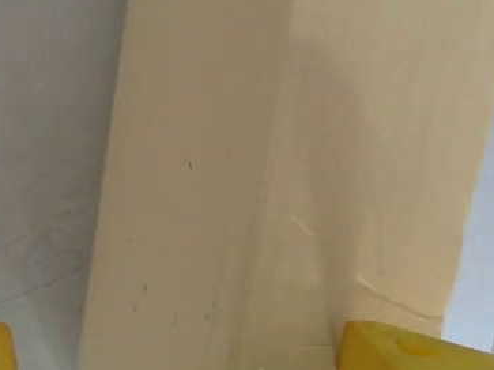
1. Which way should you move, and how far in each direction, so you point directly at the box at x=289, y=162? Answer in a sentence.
Lining up the fingers on the box at x=289, y=162 means moving them 1.9 cm right and 3.1 cm up.
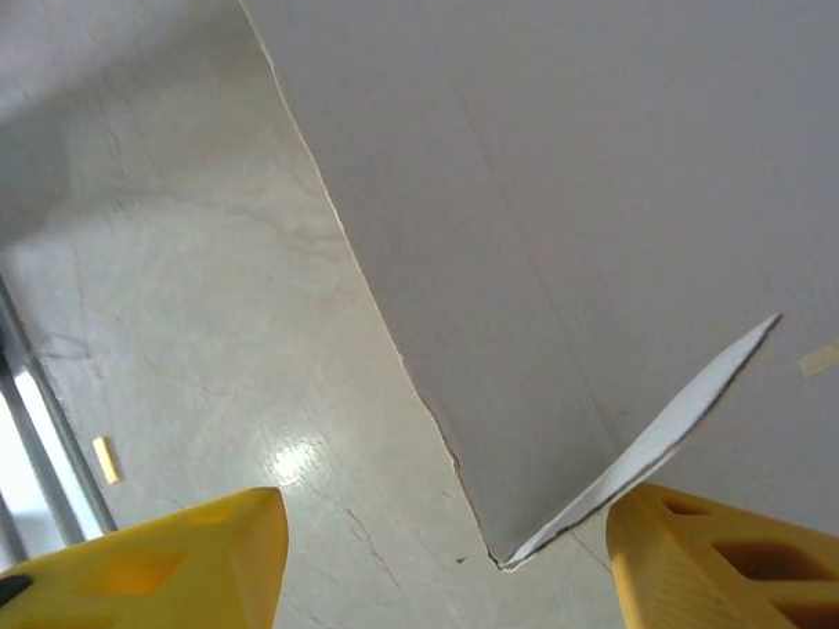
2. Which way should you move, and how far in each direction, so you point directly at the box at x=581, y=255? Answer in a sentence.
Lining up the fingers on the box at x=581, y=255 means moving them 4.8 cm right and 0.8 cm up.
